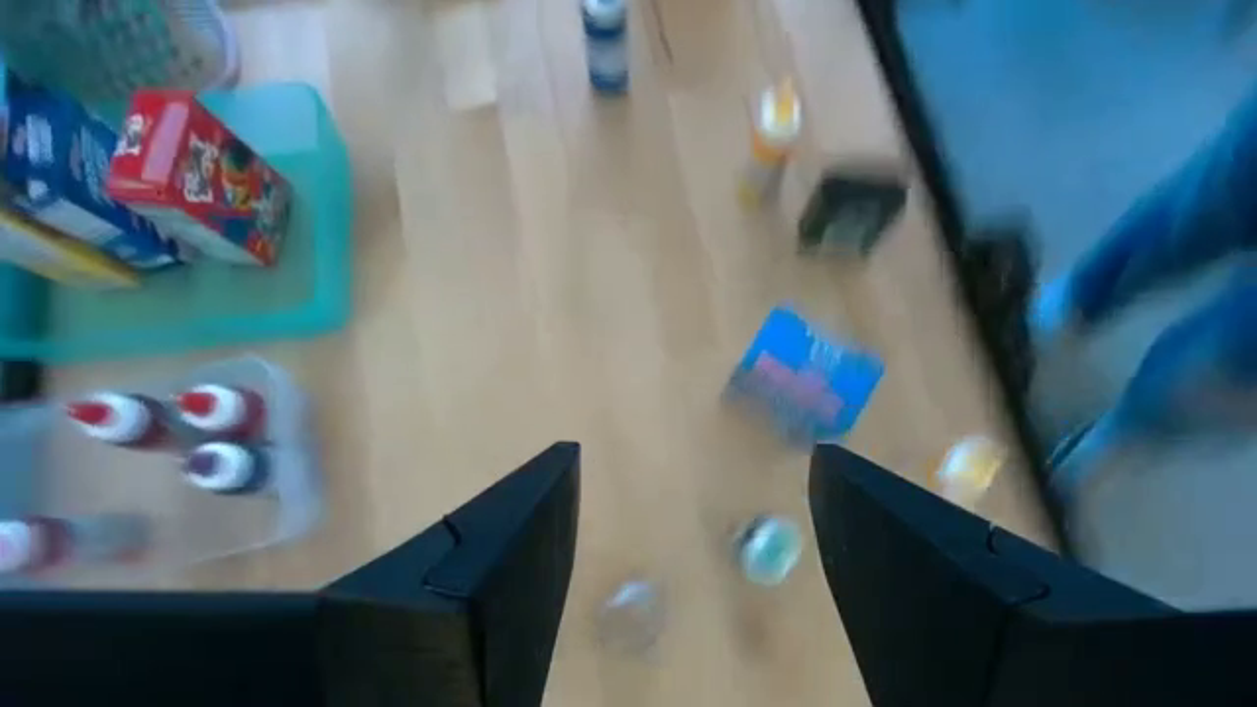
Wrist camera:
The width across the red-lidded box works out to 84 mm.
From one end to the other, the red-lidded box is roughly 125 mm.
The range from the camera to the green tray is 502 mm.
